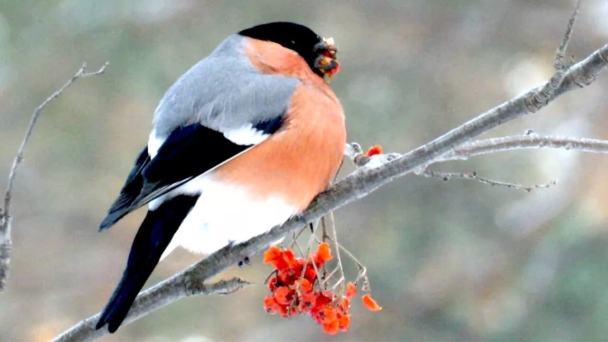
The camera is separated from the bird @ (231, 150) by forty-two centimetres.
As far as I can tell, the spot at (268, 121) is forty-four centimetres from the camera.
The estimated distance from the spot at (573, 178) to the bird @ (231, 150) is twenty-four centimetres.
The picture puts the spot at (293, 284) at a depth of forty-three centimetres.
